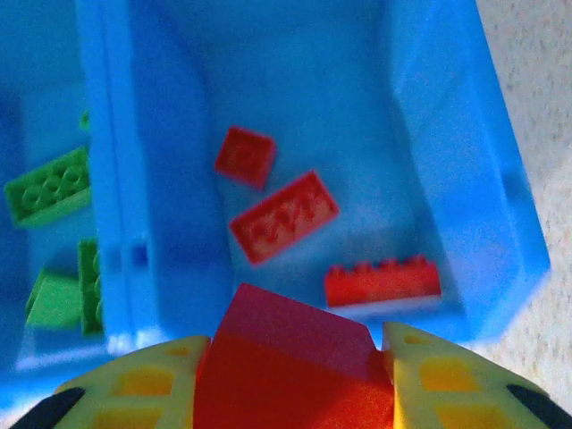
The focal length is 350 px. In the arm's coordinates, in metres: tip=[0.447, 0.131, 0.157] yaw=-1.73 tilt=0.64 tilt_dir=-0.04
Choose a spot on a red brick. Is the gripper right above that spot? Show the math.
Red brick: at (286, 375)
Spot straight below the gripper: (292, 348)
Error right in the image ≈ 0.001 m
Error up in the image ≈ 0.000 m
Image right, in the arm's axes = (cos(yaw), sin(yaw)) = (cos(-1.73), sin(-1.73)) = (-0.159, -0.987)
Image up, in the arm's axes = (-sin(yaw), cos(yaw)) = (0.987, -0.159)
Move = error right × image right + error up × image up = 0.001 × (-0.159, -0.987) + 0.000 × (0.987, -0.159) = (0.000, -0.001) m
Target = tip + move = (0.447, 0.131) + (0.000, -0.001) = (0.447, 0.130) m
Distance to move = √(0.000² + (-0.001)²) = 0.001 m
Lined up (within 0.02 m)? 0.001 < 0.02, so yes
